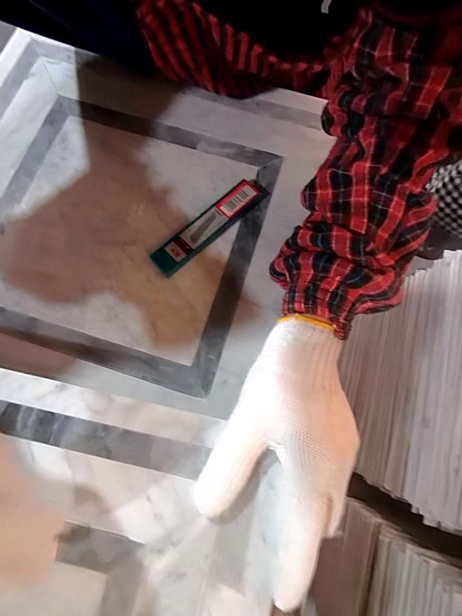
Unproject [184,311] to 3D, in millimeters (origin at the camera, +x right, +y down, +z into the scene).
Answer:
(-40, 3, 275)

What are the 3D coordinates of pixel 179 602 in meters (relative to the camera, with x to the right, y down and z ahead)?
(-0.031, 0.176, 0.193)

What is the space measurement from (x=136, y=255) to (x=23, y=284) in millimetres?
98

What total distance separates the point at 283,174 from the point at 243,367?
18.7 cm

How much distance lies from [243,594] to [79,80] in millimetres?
460

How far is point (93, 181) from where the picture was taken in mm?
302

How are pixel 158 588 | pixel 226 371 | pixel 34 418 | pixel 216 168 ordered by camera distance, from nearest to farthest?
pixel 158 588 → pixel 34 418 → pixel 226 371 → pixel 216 168

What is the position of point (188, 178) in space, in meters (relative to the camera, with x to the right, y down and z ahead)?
(-0.041, -0.124, 0.309)

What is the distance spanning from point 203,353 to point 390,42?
0.243m

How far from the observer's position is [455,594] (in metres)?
0.331

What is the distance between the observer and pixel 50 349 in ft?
0.867

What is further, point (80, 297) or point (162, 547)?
point (80, 297)

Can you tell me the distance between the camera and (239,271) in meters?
0.284

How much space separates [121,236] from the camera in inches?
11.43

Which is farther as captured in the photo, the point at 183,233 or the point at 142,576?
the point at 183,233

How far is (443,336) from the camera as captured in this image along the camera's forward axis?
0.503m

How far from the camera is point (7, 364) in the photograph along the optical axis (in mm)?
257

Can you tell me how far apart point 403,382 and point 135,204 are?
1.714 ft

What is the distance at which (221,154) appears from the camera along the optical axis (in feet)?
1.031

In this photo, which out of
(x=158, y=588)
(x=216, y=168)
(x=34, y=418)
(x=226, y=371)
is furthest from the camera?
(x=216, y=168)

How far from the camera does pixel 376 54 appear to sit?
8.04 inches

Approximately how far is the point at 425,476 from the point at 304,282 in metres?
0.404
